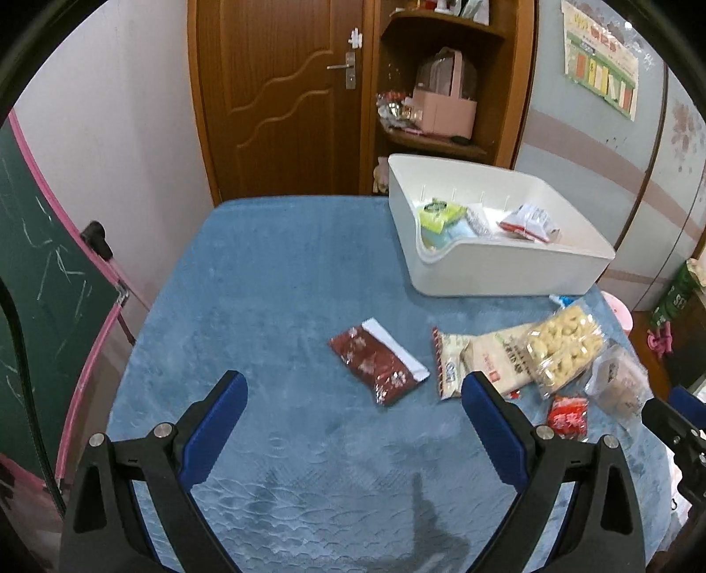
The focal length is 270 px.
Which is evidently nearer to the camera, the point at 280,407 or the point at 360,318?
the point at 280,407

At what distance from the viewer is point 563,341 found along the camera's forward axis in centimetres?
18.7

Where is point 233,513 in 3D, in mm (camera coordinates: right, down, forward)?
(-85, 155, 134)

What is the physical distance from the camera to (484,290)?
0.28 metres

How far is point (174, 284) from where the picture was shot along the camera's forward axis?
0.29m

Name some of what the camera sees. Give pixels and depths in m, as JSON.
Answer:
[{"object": "red-and-white packet", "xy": [529, 220], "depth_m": 0.341}]

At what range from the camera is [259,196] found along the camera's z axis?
1371 mm

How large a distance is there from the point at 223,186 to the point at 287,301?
137.7 cm

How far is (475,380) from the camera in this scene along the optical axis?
0.10m

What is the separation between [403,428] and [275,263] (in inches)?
9.23

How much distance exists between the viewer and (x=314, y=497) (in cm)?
15.1

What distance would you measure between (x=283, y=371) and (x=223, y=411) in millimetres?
141

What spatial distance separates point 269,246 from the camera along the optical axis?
1.123ft

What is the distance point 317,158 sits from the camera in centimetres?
122.3

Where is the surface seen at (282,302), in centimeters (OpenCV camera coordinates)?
(-7.2, 0.5, 27.6)

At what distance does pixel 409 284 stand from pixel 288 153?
1207mm

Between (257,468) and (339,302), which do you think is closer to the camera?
(257,468)

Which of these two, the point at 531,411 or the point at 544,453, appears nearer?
the point at 544,453
